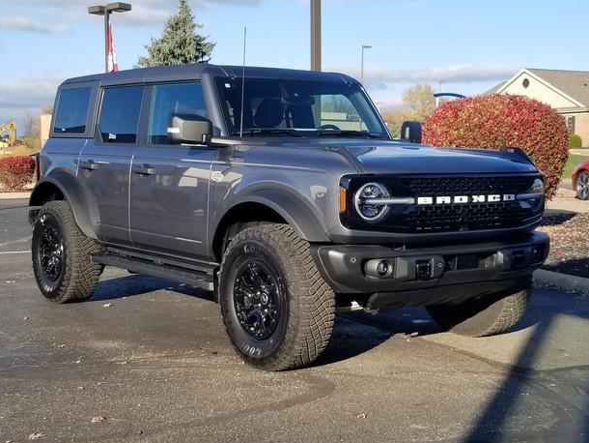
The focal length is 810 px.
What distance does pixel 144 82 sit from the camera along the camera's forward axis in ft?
22.2

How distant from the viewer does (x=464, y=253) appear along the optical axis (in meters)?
5.08

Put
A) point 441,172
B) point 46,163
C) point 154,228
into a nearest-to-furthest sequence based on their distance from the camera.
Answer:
point 441,172 < point 154,228 < point 46,163

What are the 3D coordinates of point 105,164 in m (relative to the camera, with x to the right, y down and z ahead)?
(-1.59, -0.48, 6.83)

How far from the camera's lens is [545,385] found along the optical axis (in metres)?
4.98

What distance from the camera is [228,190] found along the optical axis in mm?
5540

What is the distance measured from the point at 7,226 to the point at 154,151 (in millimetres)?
9502

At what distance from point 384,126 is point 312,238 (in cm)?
217

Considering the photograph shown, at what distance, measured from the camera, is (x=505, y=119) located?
37.9ft

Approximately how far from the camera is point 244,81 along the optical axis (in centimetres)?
626

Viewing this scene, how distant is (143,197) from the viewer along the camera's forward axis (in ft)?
20.9

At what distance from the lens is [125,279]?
29.6 ft

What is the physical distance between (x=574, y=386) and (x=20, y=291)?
5546 millimetres

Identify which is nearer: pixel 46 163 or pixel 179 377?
pixel 179 377

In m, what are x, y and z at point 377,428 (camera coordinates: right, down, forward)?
(0.43, 1.07, 4.16)

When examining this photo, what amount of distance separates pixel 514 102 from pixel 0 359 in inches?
339

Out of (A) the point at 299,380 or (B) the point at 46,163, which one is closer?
(A) the point at 299,380

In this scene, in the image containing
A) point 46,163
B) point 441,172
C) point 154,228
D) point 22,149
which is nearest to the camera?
point 441,172

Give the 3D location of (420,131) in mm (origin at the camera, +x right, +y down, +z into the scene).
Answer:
(1086, -778, 6972)

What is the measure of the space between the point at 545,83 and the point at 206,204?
55.6m

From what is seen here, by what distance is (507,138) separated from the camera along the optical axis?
11.5 metres

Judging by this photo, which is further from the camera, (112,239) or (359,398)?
(112,239)

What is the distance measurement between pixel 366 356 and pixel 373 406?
1.15 meters
